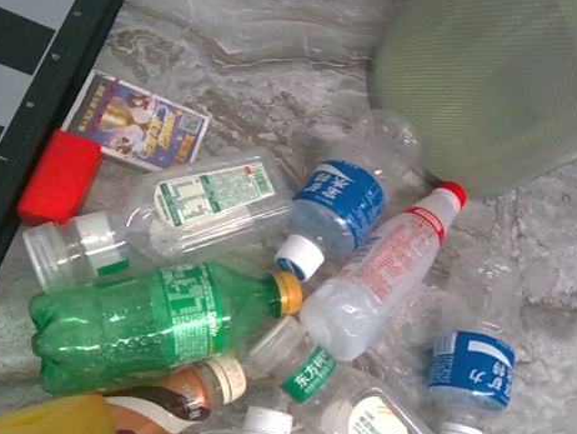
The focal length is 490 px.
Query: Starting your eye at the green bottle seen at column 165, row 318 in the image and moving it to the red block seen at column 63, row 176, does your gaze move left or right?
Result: Left
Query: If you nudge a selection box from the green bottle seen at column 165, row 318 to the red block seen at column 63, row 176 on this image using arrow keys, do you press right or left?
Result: Left
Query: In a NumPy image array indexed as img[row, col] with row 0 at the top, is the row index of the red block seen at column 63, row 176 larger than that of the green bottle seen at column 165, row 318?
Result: No
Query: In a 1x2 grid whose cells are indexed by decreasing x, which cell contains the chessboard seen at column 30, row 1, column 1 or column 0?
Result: Column 1
